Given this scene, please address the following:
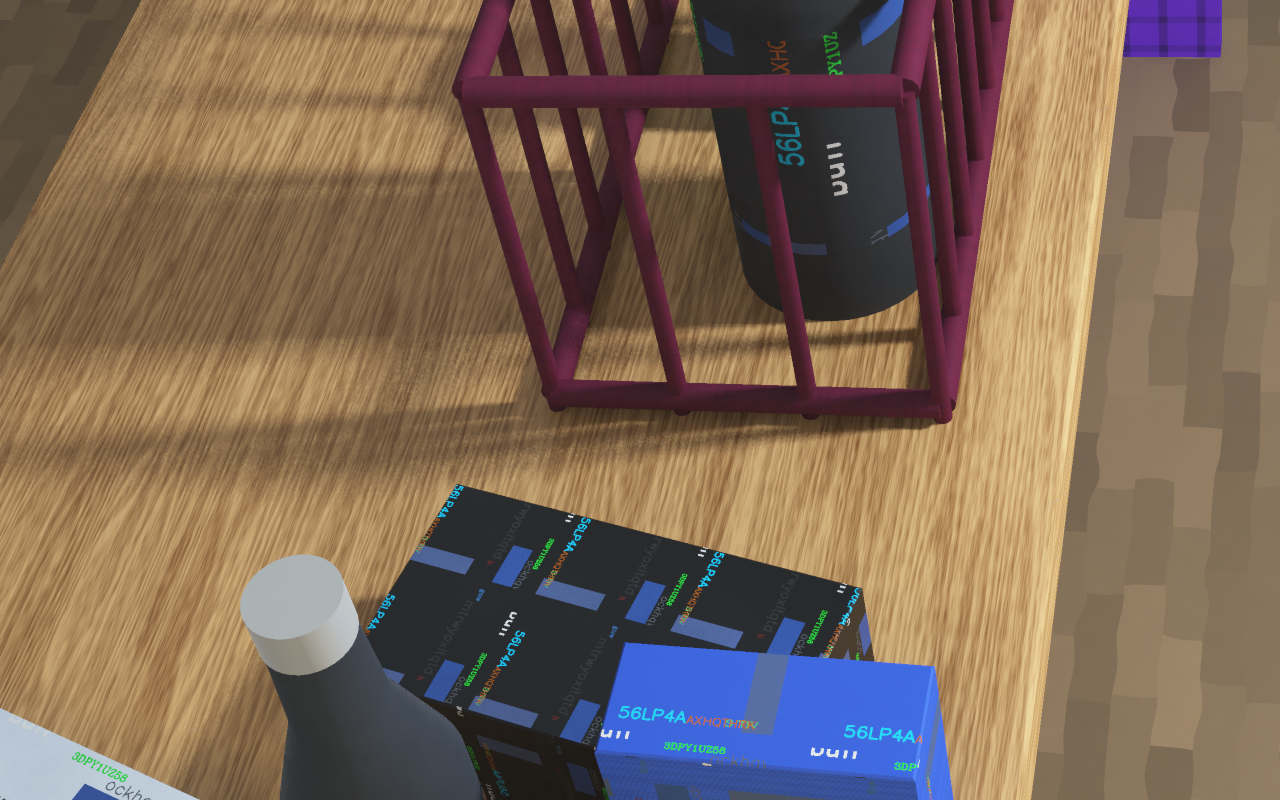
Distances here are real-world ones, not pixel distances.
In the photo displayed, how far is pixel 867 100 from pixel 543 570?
20.8 cm

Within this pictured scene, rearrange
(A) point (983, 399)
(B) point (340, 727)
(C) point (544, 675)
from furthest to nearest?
(A) point (983, 399) > (C) point (544, 675) > (B) point (340, 727)

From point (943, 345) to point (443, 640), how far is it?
23.4 cm

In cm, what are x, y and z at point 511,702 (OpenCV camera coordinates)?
(-4.5, 10.7, 86.1)

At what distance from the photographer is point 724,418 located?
1019 mm

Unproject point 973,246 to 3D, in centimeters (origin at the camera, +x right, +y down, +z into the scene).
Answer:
(14.3, -6.6, 104.5)

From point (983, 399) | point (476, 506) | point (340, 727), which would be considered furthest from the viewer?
point (983, 399)

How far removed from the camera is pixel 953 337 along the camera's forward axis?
1009mm

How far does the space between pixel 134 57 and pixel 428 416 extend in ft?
1.065

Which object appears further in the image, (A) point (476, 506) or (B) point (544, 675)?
(A) point (476, 506)

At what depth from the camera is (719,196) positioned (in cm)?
111.0

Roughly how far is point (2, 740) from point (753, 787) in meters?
0.360

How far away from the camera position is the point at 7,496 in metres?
1.060

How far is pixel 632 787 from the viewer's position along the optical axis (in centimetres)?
73.7

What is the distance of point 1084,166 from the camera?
1.083 metres

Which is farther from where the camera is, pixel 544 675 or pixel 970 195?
pixel 970 195

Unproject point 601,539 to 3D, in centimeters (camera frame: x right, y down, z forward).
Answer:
(-1.4, 5.2, 90.5)

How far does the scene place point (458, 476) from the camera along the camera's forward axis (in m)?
1.022

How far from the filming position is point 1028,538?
0.949 meters

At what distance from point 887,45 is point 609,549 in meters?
0.227

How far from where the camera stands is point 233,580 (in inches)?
39.56

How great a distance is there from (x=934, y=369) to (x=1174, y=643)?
74.2cm
